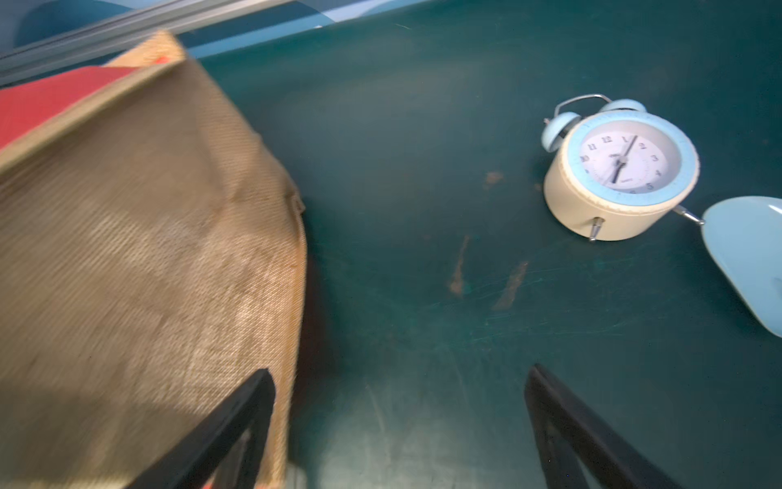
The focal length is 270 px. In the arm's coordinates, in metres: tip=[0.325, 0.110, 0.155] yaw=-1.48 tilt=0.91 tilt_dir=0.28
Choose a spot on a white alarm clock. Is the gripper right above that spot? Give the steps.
White alarm clock: at (623, 172)
Where the gripper would land: (437, 383)
Error right in the picture ≈ 0.146 m
Error up in the picture ≈ 0.133 m
Picture right, in the arm's axes = (cos(yaw), sin(yaw)) = (cos(-1.48), sin(-1.48)) = (0.091, -0.996)
Picture up, in the arm's axes = (-sin(yaw), cos(yaw)) = (0.996, 0.091)
Move = error right × picture right + error up × picture up = 0.146 × (0.091, -0.996) + 0.133 × (0.996, 0.091) = (0.146, -0.133) m
Target = tip + move = (0.325, 0.110) + (0.146, -0.133) = (0.471, -0.023) m
Distance to move = √(0.146² + (-0.133)²) = 0.197 m
Lined up (within 0.02 m)? 0.197 ≥ 0.02, so no
